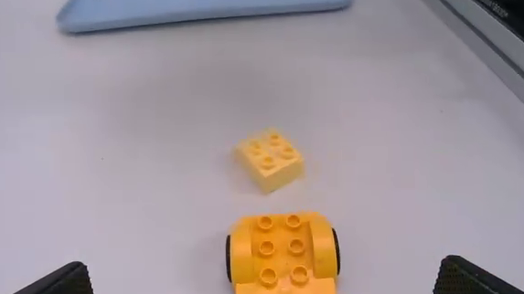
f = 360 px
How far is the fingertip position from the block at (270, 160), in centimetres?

15.7 centimetres

